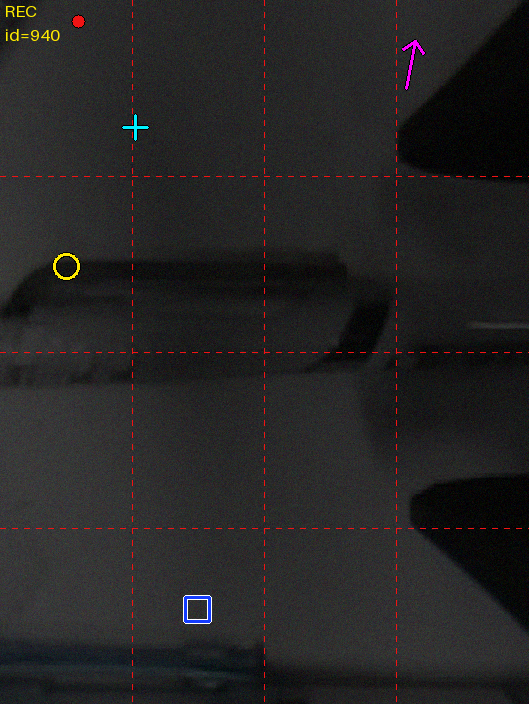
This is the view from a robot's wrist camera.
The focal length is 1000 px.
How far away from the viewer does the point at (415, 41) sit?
5.3in.

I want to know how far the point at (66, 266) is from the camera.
4.9in.

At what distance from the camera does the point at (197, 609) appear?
5.3in.

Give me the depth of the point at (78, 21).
4.9in.

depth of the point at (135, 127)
5.0in.

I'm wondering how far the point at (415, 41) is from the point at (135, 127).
1.6in.

